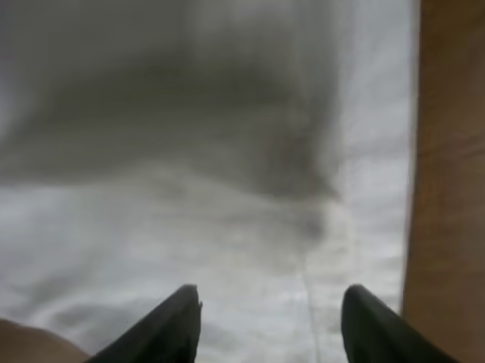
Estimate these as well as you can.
[INFO] the white cloth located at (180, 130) left-right relation to gripper: left
[INFO] gripper advance to level with the white cloth: 4.3 cm
